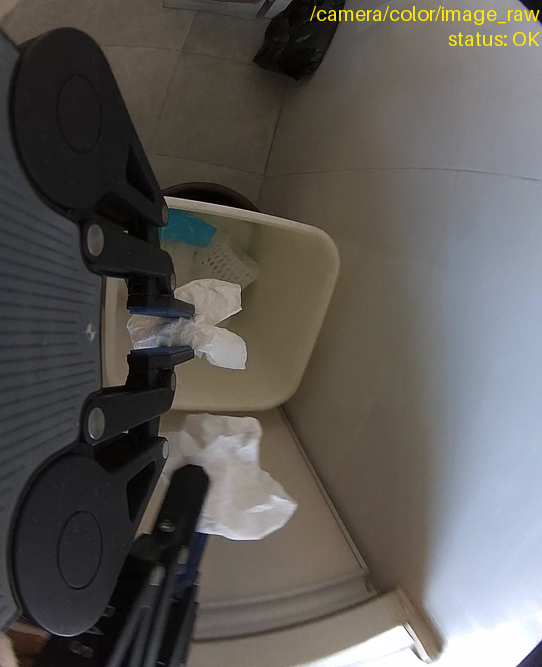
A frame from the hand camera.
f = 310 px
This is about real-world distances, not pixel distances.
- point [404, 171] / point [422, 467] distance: 251 millimeters
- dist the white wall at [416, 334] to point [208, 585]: 264 millimeters
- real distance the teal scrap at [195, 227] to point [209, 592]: 394 millimeters
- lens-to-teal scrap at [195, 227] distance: 372 millimeters
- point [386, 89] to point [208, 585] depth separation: 55 millimeters
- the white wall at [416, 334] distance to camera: 220 millimeters
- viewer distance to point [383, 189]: 260 millimeters
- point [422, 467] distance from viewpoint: 195 millimeters
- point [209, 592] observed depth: 179 millimeters
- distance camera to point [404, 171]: 232 millimeters
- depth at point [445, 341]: 192 millimeters
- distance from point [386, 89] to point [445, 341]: 280 millimeters
